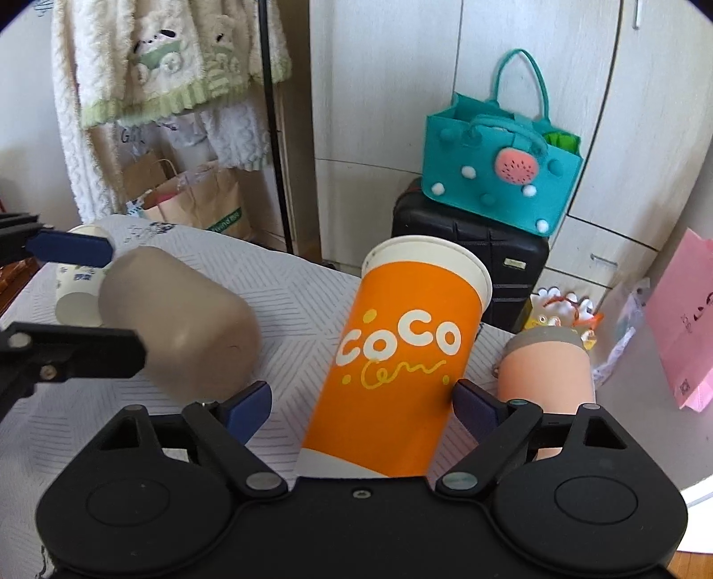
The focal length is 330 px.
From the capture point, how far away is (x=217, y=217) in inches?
38.21

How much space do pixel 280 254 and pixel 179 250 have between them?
11.3 cm

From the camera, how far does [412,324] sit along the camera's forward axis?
0.157 metres

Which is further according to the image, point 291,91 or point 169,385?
point 291,91

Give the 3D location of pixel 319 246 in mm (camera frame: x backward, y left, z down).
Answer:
(-1365, 165, -268)

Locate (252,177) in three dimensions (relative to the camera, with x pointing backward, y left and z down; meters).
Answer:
(-1.087, 0.383, -0.482)

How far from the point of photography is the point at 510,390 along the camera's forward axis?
0.176 meters

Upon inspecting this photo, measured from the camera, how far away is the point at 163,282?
0.583 ft

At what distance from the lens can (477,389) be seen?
0.399 ft

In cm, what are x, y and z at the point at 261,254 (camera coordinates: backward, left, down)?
(-30.0, 9.1, -5.2)

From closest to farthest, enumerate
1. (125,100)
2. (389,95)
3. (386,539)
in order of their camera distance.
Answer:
(386,539) < (125,100) < (389,95)

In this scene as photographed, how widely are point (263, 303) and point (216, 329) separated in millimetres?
97

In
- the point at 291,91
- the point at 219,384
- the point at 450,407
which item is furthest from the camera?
the point at 291,91

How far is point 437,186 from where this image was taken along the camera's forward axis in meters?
0.636

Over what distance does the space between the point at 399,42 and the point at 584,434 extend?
0.808 meters

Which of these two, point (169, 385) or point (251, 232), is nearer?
point (169, 385)

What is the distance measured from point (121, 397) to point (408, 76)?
2.616 feet

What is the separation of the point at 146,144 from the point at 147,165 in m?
0.120

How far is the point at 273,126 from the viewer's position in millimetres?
595

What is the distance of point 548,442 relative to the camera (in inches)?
2.98

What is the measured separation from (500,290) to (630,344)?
49.8cm

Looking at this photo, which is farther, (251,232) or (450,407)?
(251,232)

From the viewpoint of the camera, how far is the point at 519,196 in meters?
0.565
